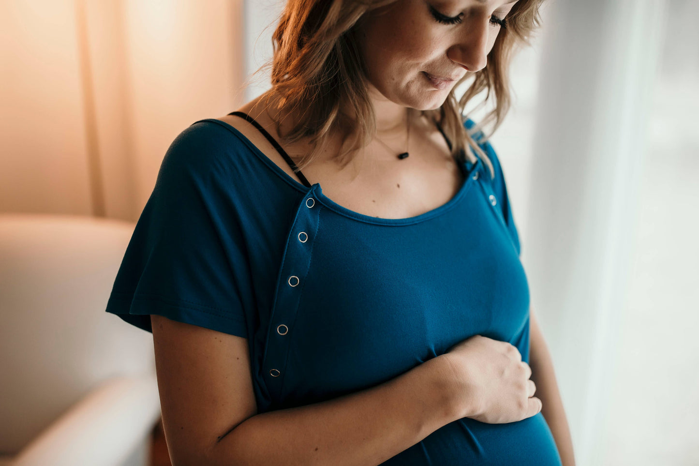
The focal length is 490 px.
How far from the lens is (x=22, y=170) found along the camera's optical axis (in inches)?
62.7

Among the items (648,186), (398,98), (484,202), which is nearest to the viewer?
(398,98)

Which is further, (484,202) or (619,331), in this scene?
(619,331)

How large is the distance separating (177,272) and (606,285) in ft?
3.87

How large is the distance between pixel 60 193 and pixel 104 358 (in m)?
0.69

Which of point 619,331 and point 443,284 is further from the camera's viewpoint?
point 619,331

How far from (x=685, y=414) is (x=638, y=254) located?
45 cm

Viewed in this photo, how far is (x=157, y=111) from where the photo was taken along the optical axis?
1665mm

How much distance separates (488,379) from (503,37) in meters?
0.61

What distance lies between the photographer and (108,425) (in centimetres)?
110

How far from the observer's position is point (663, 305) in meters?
1.30

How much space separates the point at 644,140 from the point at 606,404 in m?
0.75

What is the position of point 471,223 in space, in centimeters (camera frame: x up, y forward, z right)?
(2, 86, 22)

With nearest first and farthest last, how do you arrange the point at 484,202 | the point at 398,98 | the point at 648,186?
1. the point at 398,98
2. the point at 484,202
3. the point at 648,186

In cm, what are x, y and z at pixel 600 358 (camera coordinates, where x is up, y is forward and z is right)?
(-36, 139, 71)

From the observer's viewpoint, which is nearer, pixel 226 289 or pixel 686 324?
pixel 226 289

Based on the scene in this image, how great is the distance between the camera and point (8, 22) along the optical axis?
146 centimetres

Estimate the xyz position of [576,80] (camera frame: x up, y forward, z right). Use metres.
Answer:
(0.39, 1.26, 0.59)

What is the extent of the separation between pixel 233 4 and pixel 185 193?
3.35ft

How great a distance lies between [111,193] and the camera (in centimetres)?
177

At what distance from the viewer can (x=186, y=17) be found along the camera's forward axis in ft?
5.00

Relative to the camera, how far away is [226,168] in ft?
2.21

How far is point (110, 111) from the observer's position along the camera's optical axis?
1.72m
